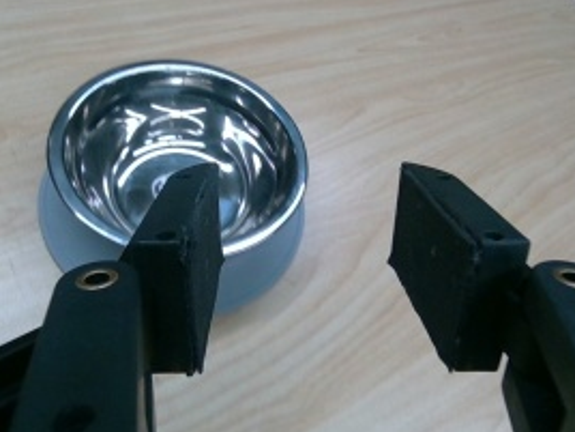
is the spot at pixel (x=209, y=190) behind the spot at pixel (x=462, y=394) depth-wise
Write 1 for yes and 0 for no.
0
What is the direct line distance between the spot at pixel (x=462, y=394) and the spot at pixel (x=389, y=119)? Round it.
That's roughly 0.21 m.
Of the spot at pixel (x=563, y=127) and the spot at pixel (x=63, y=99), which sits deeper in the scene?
The spot at pixel (x=563, y=127) is farther.
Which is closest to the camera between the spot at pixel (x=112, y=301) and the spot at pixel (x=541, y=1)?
The spot at pixel (x=112, y=301), I think.
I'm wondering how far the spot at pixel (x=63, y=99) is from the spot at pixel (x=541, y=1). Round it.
Around 0.54 m, point to point.
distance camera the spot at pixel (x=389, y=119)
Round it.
Depth: 0.38 m.
